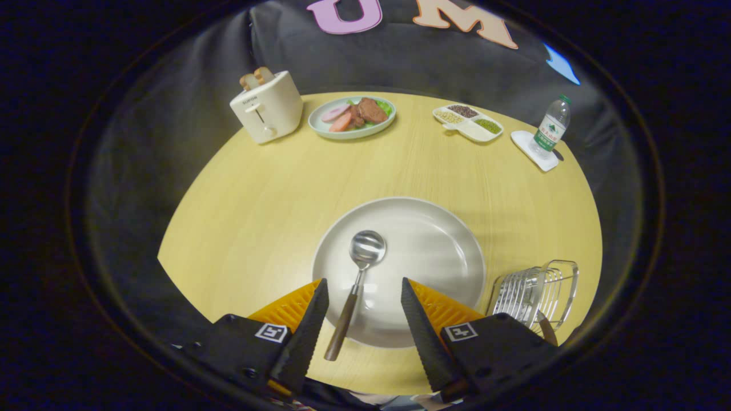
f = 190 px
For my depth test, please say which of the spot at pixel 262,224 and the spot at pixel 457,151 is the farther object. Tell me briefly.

The spot at pixel 457,151 is deeper.

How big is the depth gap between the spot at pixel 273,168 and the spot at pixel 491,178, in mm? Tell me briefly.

My estimate is 76 millimetres.

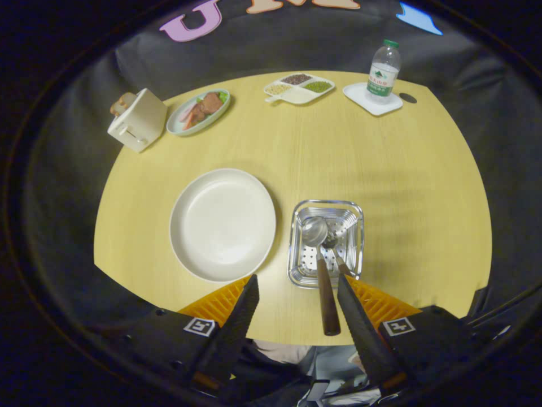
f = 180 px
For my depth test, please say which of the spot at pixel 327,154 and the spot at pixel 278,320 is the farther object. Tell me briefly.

The spot at pixel 327,154 is deeper.

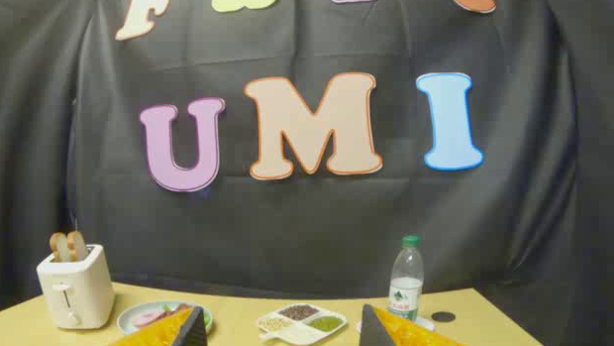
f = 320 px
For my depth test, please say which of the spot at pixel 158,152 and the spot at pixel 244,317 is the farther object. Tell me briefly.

The spot at pixel 158,152 is deeper.

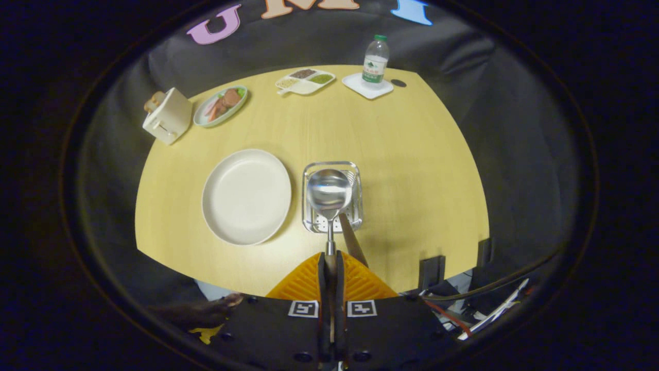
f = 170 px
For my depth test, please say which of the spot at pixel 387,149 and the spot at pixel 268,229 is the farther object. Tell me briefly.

The spot at pixel 387,149 is deeper.

